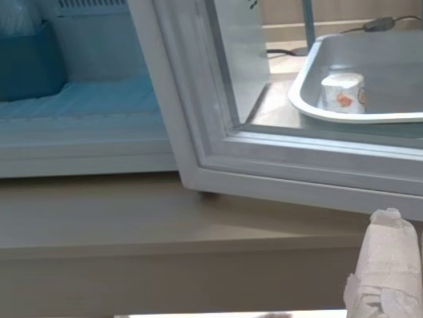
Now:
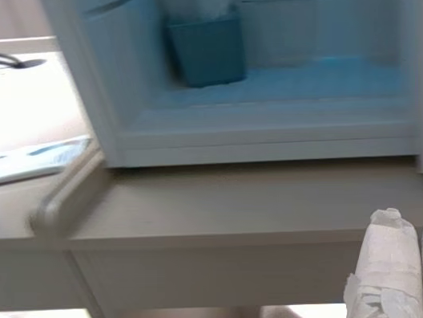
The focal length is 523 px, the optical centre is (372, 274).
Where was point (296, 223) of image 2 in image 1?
[51, 238]
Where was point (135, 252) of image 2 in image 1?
out of view
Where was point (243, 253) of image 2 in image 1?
[5, 267]
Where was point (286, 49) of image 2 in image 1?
[108, 63]
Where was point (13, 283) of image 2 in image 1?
out of view
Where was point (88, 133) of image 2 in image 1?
out of view
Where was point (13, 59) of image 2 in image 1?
out of view
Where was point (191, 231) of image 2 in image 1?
out of view
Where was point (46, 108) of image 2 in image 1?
out of view
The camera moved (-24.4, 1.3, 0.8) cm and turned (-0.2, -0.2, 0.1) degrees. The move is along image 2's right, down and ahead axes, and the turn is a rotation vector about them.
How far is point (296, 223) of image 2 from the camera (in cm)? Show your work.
In image 1: (51, 238)
Lens distortion: small
Corrected for the turn = (51, 238) rotated by (0.2, 0.2, -0.1) degrees = (53, 237)
Disparity in x = 53 − 296 = -243 px
Pixels from centre = 53 − 372 = -319 px
Depth = (focal length × move right − pixels from centre × move ahead) / disparity = (523 × (-24.4) − (-319) × 0.8) / (-243) = (-12761.2 − (-255.2)) / (-243) = -12506 / (-243) = 51.5 cm
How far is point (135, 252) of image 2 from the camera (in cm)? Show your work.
In image 1: out of view, so can't triangulate
Estimated depth ≈ 52.6 cm
